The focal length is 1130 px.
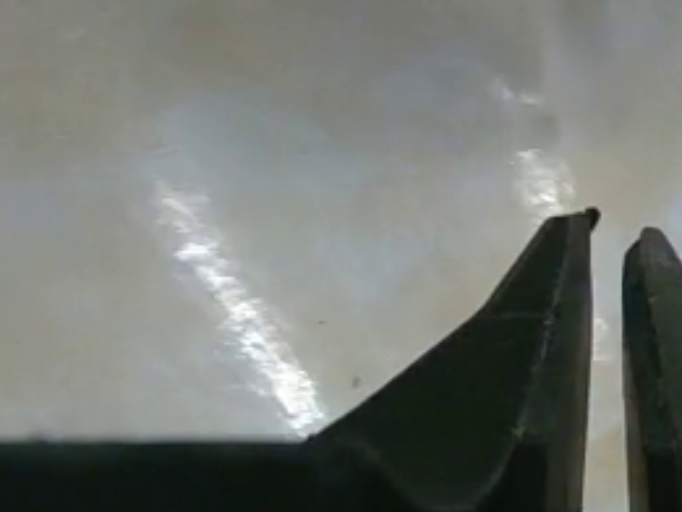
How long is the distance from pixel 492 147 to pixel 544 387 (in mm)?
69

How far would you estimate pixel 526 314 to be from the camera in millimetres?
110

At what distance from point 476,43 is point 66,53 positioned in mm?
51

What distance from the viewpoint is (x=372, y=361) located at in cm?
19.5

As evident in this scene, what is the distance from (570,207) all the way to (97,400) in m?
0.08

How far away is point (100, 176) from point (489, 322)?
0.246 ft

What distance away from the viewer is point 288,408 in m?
0.20

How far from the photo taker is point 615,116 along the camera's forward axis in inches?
6.20

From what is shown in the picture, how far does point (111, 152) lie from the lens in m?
0.16

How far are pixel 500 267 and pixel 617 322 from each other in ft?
0.10

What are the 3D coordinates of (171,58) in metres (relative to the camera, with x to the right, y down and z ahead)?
(-0.021, -0.025, 0.150)

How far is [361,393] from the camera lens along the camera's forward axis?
20.2 cm

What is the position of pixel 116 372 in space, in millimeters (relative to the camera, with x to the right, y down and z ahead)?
(-34, 18, 195)

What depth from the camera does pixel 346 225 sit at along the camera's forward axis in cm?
17.2

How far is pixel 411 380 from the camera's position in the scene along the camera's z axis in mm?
97

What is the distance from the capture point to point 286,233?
0.17 m

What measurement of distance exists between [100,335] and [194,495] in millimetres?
155

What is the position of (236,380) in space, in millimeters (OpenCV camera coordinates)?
(-16, 20, 198)
